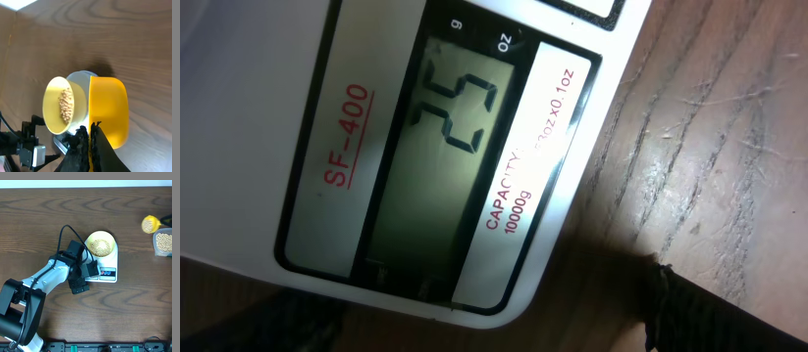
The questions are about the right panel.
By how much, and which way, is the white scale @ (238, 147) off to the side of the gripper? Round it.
In the left-right direction, the white scale @ (238, 147) is displaced from the claw by 5 centimetres to the left.
